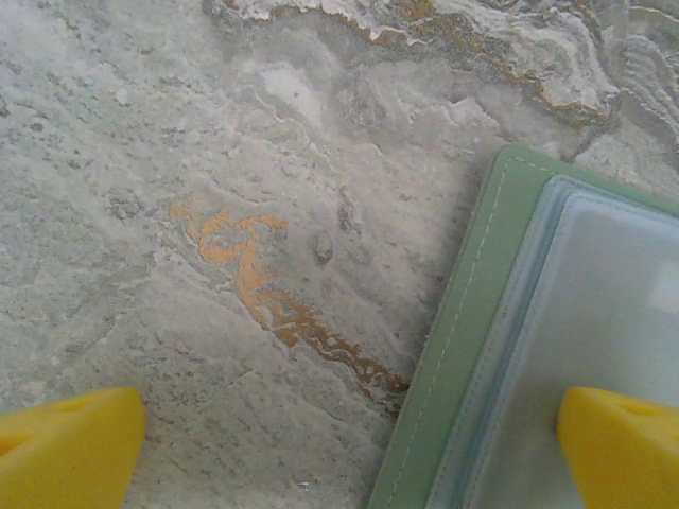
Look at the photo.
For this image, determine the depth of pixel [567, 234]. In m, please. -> About 0.090 m.
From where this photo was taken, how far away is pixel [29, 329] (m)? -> About 0.097 m.
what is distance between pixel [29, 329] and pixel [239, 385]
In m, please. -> About 0.051 m.
